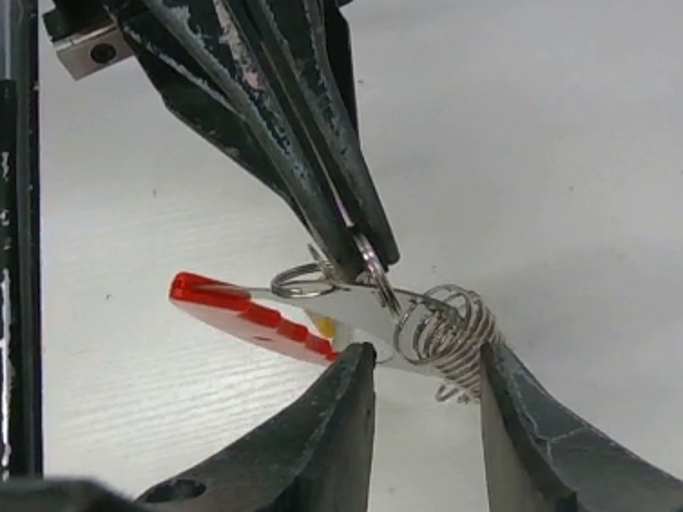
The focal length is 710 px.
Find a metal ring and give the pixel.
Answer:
(299, 279)

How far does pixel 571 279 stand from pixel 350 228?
21.4 centimetres

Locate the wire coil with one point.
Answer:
(446, 328)

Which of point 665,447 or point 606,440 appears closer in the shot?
point 606,440

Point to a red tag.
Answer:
[240, 308]

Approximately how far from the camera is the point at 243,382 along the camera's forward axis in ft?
1.085

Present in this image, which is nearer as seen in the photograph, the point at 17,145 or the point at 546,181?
the point at 546,181

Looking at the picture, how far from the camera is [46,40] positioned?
0.427 meters

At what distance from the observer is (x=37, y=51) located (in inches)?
16.68

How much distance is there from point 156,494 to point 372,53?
13.72 inches

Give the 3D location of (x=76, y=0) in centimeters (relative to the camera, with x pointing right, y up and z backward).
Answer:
(-6.2, 6.1, -17.9)

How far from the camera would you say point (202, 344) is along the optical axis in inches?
13.41

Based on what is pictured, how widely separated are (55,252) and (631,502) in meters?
0.350

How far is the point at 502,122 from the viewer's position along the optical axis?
365mm

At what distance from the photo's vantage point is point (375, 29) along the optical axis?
15.68 inches

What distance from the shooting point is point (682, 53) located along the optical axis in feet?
1.204

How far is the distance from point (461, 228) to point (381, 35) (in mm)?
126

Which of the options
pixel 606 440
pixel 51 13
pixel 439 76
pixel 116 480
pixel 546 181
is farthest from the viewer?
pixel 439 76

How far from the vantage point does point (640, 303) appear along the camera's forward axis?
12.49 inches

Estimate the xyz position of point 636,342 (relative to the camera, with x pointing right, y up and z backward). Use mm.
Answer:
(136, -40, -310)
